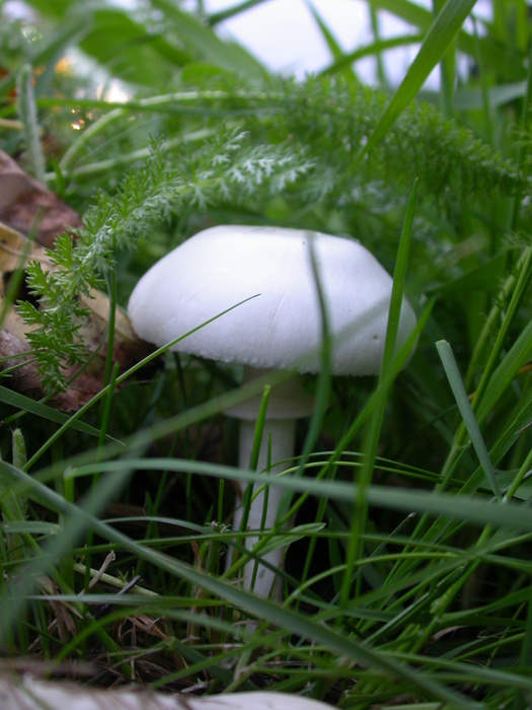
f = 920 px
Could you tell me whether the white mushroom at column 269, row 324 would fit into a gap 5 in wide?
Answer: Yep
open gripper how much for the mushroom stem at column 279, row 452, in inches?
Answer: 0.5 in, roughly.
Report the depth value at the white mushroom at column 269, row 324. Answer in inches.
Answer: 8.4 in from the camera.
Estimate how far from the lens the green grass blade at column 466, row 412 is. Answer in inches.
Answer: About 7.3 in.
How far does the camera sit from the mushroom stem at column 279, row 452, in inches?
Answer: Maybe 10.4 in.
